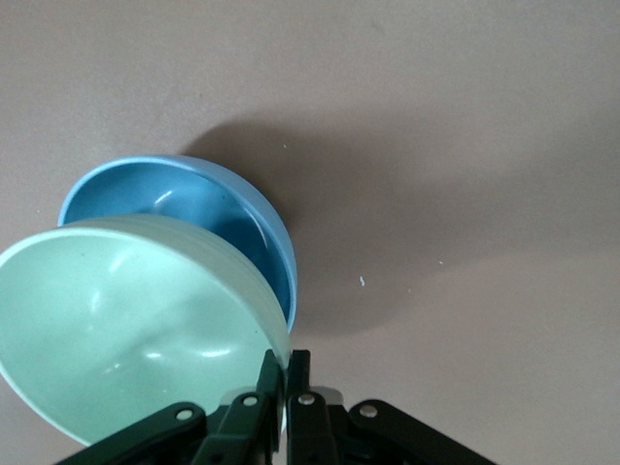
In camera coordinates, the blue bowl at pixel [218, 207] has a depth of twenty-two centimetres.
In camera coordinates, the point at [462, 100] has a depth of eighteen centimetres.
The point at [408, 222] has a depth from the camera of twenty-one centimetres.
